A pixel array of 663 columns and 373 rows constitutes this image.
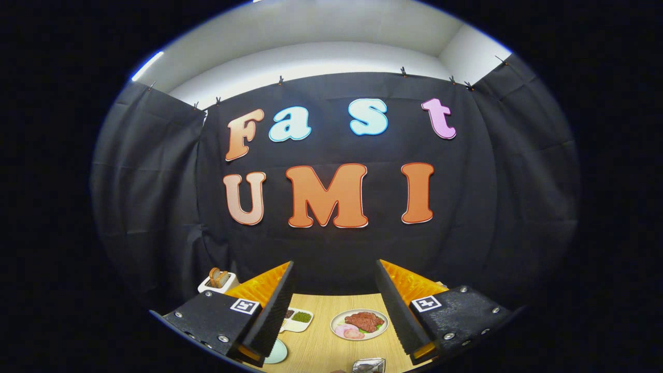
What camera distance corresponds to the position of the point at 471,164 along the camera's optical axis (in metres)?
0.676

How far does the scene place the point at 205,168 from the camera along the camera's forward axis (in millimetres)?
838

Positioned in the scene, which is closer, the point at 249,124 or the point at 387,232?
the point at 387,232

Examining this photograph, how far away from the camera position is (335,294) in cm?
74.4

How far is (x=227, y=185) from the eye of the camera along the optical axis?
823mm

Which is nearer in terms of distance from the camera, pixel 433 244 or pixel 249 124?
pixel 433 244

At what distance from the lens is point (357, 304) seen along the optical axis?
1.874 feet

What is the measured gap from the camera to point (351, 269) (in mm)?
737

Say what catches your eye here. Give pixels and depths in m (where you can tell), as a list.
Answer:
- wooden table (321, 342)
- pale green round plate (277, 353)
- white divided dish (297, 318): 0.462 m

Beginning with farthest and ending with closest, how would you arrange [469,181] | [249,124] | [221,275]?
[249,124] → [469,181] → [221,275]

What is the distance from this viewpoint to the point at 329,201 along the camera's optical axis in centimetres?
74.3

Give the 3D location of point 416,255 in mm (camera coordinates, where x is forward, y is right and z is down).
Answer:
(707, 393, 345)

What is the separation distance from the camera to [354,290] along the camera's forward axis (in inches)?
28.81

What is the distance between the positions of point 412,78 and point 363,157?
69.3cm

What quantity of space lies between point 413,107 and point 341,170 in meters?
0.547

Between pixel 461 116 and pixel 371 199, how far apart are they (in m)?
0.794

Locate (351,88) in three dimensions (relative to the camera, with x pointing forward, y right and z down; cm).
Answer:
(74.6, 8.7, -64.2)

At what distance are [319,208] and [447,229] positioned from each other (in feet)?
2.104
